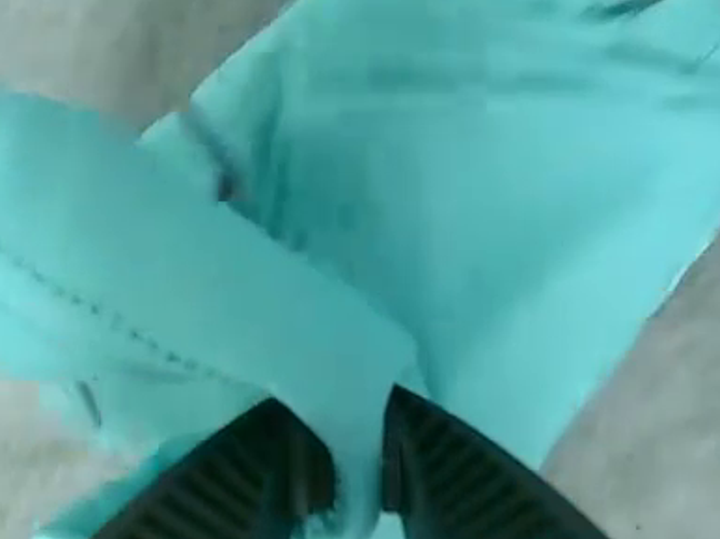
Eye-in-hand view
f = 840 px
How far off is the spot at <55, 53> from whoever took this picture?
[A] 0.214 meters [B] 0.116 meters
[A]
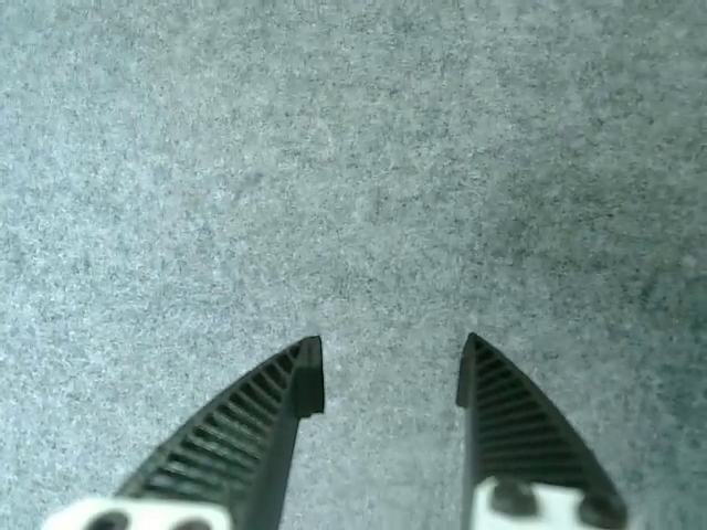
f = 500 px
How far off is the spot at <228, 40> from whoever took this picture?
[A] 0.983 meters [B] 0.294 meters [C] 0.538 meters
[B]
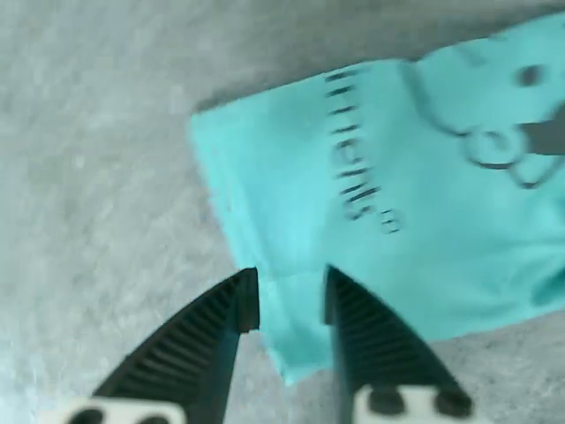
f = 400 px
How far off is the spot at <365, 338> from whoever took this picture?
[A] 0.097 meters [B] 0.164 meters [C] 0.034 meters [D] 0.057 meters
[A]
